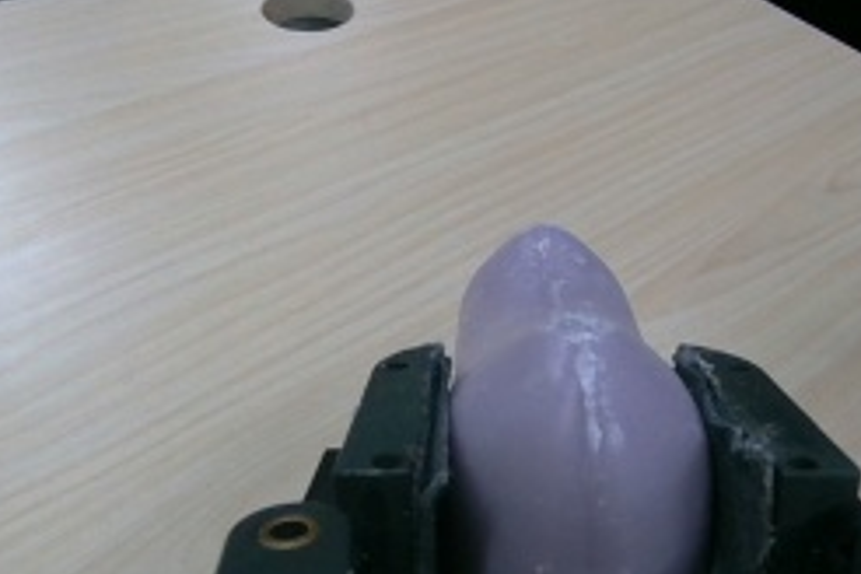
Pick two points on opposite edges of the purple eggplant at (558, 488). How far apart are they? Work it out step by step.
True size ≈ 2.7 cm
Endpoints: (456, 482), (707, 498)
Apparent size = √((707 - 456)² + (498 - 482)²) = 252 px
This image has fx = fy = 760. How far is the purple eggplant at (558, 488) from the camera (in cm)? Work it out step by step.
Distance from the camera = focal length × true size / apparent size = 760 × 2.7 / 252 = 8.1 cm
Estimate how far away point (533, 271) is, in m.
0.105
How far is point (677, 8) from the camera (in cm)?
46.0
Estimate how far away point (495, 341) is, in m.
0.094
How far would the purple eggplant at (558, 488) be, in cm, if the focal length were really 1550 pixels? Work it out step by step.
Distance from the camera = focal length × true size / apparent size = 1550 × 2.7 / 252 = 16.6 cm
